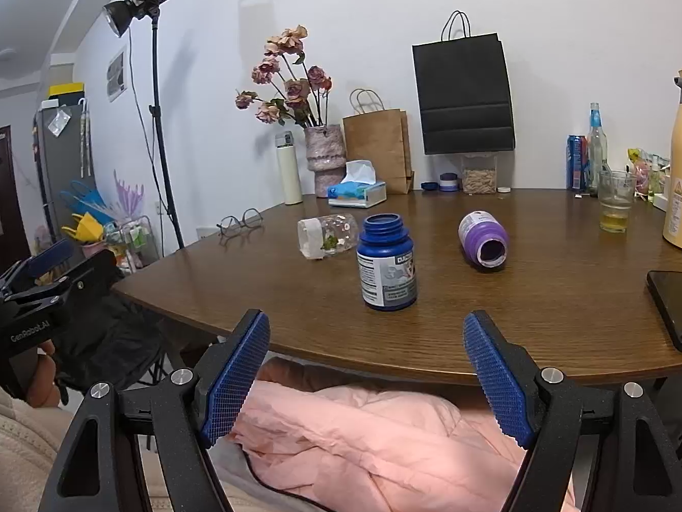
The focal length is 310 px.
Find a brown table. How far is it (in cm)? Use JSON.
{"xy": [550, 305], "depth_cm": 30.1}
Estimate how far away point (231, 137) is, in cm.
126.5
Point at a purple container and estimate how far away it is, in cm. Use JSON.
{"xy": [483, 241], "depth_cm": 38.3}
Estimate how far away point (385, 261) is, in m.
0.325
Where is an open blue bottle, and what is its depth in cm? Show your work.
Pixel: (387, 264)
Opposite edges: (381, 214), (390, 311)
Size in pixels = √((390 - 381)² + (311 - 214)²) = 97 px
Physical size ≈ 10.8 cm
Distance from the camera = focal length × physical size / size in pixels = 310 × 10.8 / 97 = 34.5 cm
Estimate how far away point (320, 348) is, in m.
0.291
